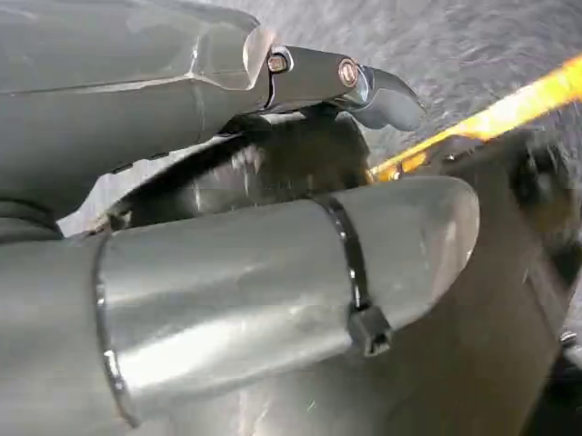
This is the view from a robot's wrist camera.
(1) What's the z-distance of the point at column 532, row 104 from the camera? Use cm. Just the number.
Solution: 53
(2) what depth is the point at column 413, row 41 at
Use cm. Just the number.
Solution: 58
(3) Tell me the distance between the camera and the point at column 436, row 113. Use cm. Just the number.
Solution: 59
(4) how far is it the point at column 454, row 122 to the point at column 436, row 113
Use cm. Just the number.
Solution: 3
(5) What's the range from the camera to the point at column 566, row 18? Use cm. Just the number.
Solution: 49
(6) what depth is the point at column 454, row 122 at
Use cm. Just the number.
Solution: 58
